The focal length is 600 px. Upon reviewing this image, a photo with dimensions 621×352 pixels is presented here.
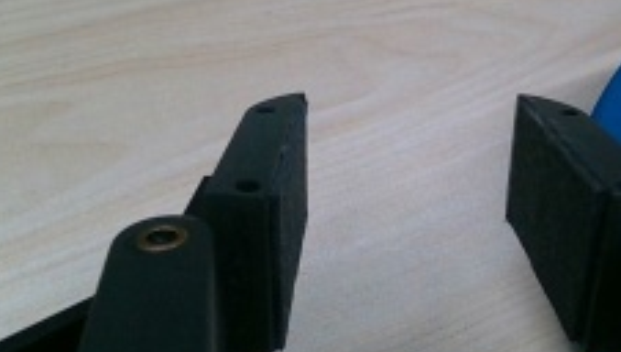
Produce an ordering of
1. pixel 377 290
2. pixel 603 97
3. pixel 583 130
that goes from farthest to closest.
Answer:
1. pixel 377 290
2. pixel 603 97
3. pixel 583 130

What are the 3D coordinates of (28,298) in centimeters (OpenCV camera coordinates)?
(-6.5, 2.8, 14.7)

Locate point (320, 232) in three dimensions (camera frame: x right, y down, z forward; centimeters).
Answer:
(0.3, 1.4, 15.5)

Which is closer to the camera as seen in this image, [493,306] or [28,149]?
[493,306]

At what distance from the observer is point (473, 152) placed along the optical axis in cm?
16.8

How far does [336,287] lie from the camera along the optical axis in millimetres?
147

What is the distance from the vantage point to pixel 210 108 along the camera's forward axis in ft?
0.583

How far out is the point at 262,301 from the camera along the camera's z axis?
83 mm

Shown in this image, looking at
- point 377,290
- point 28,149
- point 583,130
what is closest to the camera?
point 583,130

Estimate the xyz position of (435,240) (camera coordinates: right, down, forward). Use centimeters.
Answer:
(3.3, 1.7, 15.3)

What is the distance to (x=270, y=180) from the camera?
8.2 centimetres

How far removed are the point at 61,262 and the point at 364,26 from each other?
0.114 m

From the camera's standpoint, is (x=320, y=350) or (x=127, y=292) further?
(x=320, y=350)

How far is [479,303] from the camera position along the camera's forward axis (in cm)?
14.4

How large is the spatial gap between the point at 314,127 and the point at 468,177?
1.82 inches

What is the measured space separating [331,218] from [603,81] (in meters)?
0.101

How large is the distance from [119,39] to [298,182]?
4.66 inches

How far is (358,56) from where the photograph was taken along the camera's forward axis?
18.8 centimetres

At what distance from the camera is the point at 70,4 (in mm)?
203

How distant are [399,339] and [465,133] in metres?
0.065

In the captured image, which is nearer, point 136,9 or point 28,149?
point 28,149

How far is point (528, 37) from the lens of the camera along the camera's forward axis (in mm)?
193

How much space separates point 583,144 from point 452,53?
110 millimetres
